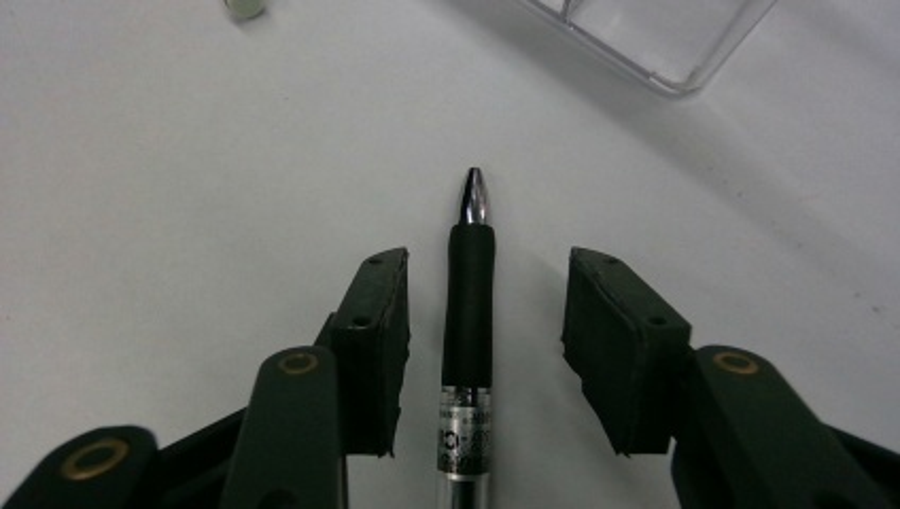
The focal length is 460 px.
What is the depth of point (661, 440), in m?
0.072
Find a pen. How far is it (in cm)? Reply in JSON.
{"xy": [463, 429], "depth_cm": 10.2}
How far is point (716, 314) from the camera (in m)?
0.115
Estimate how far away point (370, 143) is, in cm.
12.9
